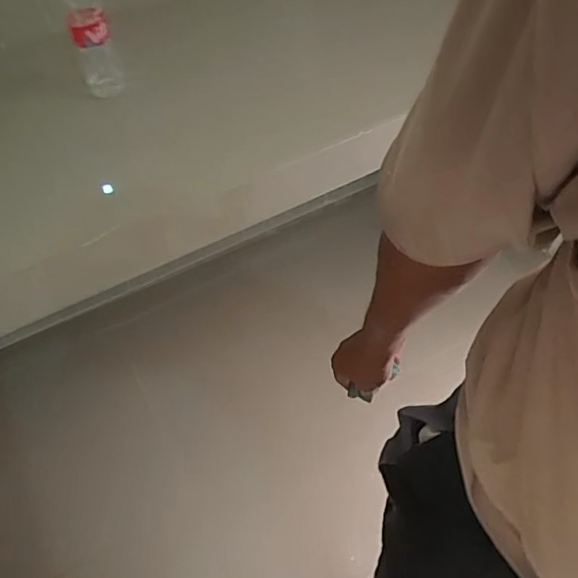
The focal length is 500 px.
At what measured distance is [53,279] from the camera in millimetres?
960

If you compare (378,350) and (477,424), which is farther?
(378,350)

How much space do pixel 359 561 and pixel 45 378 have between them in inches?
31.97

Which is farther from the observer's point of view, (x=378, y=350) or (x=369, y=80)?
(x=369, y=80)

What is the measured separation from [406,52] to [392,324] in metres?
0.364

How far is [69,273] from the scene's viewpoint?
0.963m

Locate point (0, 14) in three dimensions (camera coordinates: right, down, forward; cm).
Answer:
(-55.1, -52.4, 94.1)

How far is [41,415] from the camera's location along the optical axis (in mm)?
1088

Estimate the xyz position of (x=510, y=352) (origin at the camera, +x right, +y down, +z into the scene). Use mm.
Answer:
(147, 42, 340)

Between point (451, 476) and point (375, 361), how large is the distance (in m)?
0.154

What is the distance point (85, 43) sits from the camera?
754 millimetres

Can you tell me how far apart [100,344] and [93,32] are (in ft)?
2.164

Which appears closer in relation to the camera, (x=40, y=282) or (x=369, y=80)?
(x=369, y=80)

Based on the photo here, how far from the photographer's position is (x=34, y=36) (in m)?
0.991

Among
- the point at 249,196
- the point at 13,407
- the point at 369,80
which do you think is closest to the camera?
the point at 369,80

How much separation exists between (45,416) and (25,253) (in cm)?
38.6

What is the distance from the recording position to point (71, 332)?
3.682 feet

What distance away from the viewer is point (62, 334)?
3.657ft

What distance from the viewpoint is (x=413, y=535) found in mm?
529

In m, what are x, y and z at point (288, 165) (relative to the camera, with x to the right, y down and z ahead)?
(-0.001, -0.188, 0.765)

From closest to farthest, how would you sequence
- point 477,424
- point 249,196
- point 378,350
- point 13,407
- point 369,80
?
point 477,424 < point 378,350 < point 369,80 < point 249,196 < point 13,407

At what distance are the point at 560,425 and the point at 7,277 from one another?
36.81 inches

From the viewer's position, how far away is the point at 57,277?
96.1 cm
